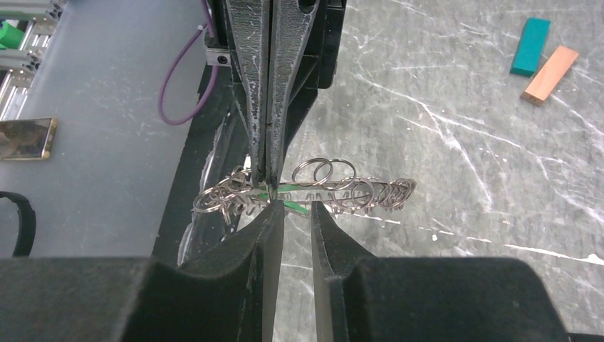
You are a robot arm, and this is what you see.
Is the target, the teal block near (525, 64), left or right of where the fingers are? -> Right.
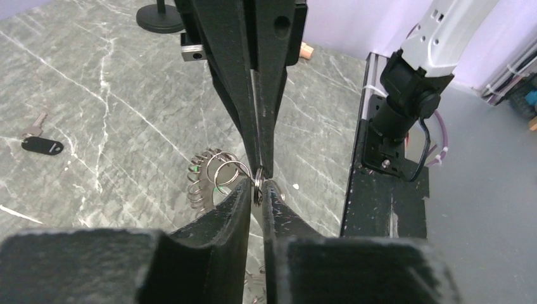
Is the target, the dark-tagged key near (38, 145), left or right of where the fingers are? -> Left.
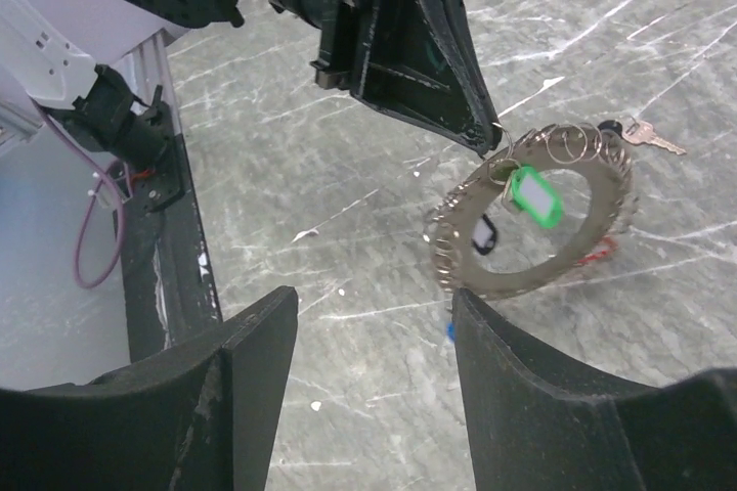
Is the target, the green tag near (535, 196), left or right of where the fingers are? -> Right.
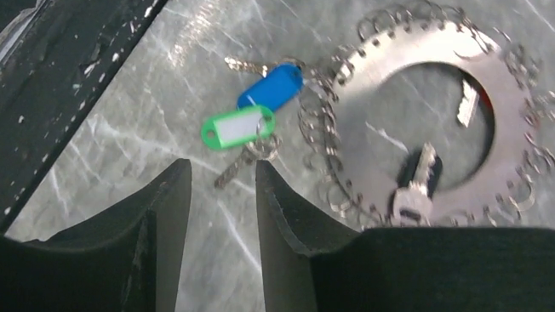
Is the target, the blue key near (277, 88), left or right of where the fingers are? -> Right.
